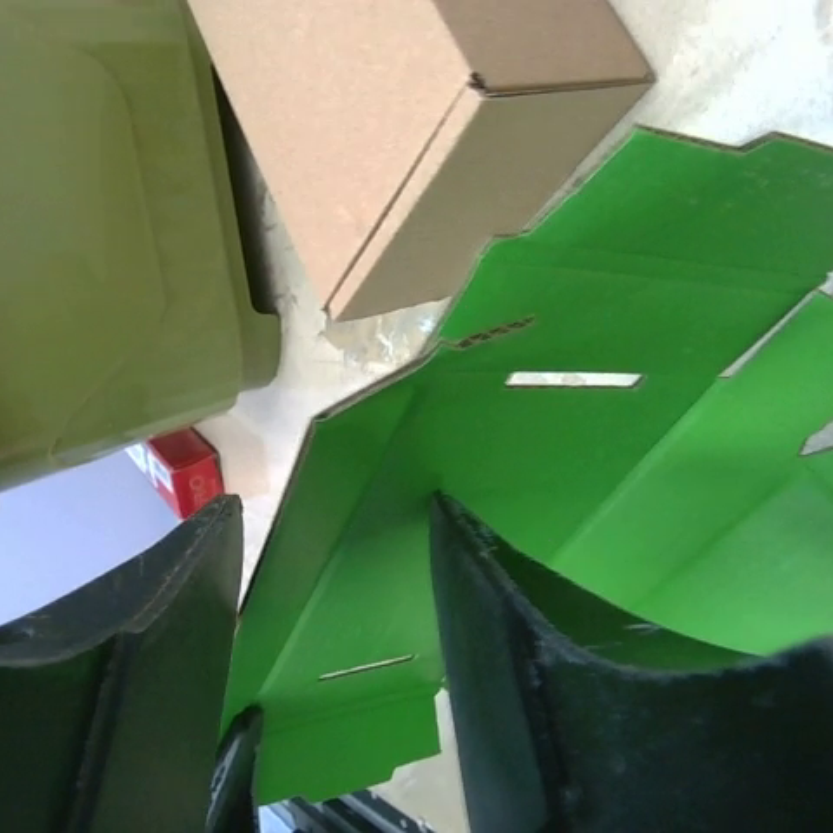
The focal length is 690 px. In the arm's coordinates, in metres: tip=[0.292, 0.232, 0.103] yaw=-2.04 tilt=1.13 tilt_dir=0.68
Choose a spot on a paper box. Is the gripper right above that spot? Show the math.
Paper box: at (597, 406)
Going straight down, the gripper lands at: (333, 509)
Error right in the picture: about 0.022 m
Error up in the picture: about 0.022 m
Picture right, in the arm's axes = (cos(yaw), sin(yaw)) = (cos(-2.04), sin(-2.04)) = (-0.452, -0.892)
Picture up, in the arm's axes = (-sin(yaw), cos(yaw)) = (0.892, -0.452)
Move = error right * picture right + error up * picture up = 0.022 * (-0.452, -0.892) + 0.022 * (0.892, -0.452) = (0.010, -0.030) m
Goal = tip + move = (0.292, 0.232) + (0.010, -0.030) = (0.302, 0.202) m
Length of the move = sqrt(0.010^2 + (-0.030)^2) = 0.032 m
Lined up (within 0.02 m)? 0.032 >= 0.02, so no
